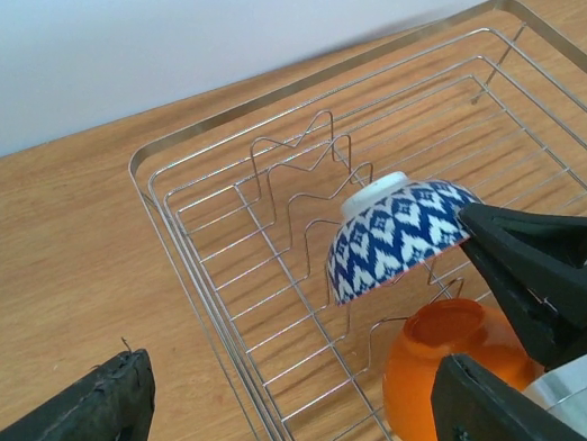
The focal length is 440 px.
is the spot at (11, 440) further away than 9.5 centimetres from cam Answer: no
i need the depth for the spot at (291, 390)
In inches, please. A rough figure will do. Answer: Close to 14 inches.
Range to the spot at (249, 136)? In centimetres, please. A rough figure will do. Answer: Estimated at 49 centimetres.
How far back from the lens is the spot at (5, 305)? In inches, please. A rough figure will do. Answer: Estimated at 16 inches.
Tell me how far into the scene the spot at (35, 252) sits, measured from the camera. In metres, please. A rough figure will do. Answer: It's 0.42 metres away.
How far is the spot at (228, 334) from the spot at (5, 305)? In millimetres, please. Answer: Around 208 millimetres, point to point.
